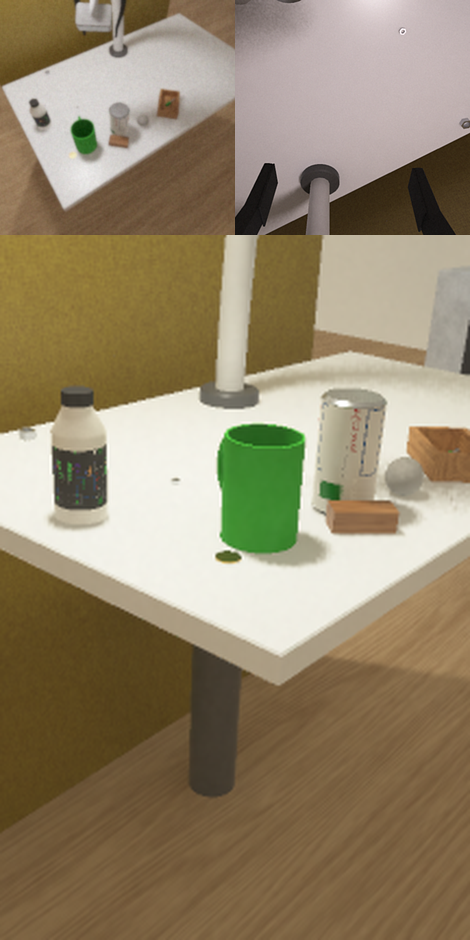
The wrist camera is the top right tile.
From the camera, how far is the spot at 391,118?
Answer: 52.2cm
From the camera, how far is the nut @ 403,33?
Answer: 42.5cm
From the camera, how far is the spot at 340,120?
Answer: 51.7cm
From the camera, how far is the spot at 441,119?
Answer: 53.2cm
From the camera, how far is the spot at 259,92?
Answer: 46.9cm
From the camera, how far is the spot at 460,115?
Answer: 53.0cm
